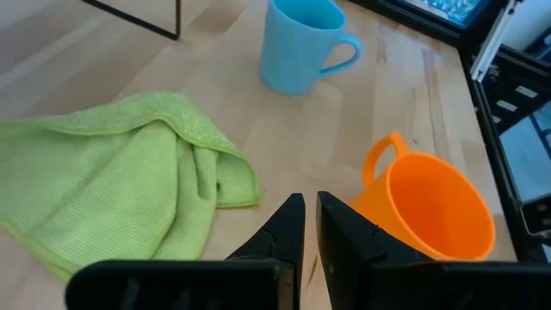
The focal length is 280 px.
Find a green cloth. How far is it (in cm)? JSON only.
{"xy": [121, 170], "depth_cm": 21.4}
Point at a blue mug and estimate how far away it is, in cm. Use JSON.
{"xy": [294, 72], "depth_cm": 32.6}
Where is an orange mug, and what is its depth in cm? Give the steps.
Position in the image: (419, 201)
Edge pixels: (364, 166), (493, 243)
Span in the image = √((493 − 364)² + (243 − 166)²) = 150 px
True span ≈ 12.0 cm
Depth = focal length × true span ÷ span in the image = 280 × 12.0 ÷ 150 = 22.4 cm
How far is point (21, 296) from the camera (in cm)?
17.4
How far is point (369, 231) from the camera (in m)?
0.072
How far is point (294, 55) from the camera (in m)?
0.306
